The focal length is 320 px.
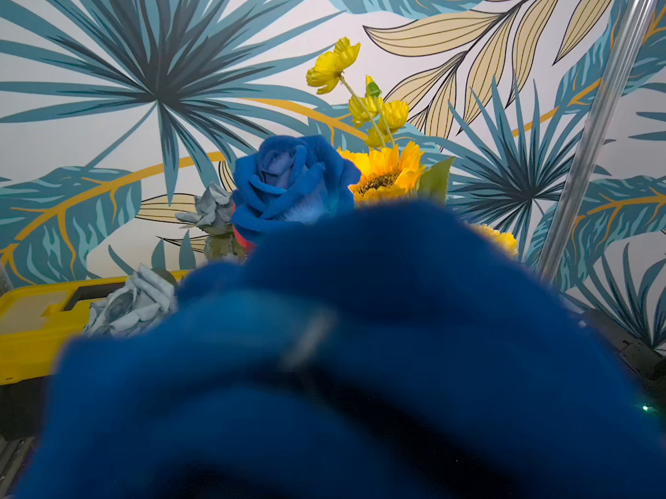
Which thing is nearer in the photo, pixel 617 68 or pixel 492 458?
pixel 492 458

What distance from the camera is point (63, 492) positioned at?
6.4cm

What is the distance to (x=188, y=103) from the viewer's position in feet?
1.701

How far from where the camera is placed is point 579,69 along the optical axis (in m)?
0.674

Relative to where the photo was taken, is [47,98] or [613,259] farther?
[613,259]

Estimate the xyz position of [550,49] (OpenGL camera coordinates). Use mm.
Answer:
(445, 383, -643)

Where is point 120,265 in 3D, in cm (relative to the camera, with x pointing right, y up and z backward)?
(-39.4, -2.8, -59.8)

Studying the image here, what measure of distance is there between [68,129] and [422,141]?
24.16 inches

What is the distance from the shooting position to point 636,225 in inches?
26.80

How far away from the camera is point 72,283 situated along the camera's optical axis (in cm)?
55.7

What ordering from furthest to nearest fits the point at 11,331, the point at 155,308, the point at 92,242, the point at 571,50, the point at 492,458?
the point at 571,50, the point at 92,242, the point at 11,331, the point at 155,308, the point at 492,458

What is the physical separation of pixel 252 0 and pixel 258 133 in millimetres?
183

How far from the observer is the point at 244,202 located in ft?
0.580

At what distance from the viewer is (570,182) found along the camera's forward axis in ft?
2.599

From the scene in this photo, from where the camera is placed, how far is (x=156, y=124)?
1.698 ft

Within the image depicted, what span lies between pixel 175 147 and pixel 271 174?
45.0 centimetres

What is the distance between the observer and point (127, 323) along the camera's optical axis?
21.0 centimetres

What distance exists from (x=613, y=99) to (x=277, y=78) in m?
0.730

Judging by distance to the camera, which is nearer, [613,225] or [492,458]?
[492,458]

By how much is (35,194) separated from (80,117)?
143 mm

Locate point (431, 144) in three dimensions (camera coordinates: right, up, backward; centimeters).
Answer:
(20.5, 20.5, -66.5)

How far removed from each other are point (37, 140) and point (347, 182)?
55.9 centimetres

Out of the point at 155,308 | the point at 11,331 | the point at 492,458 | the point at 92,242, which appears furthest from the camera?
the point at 92,242
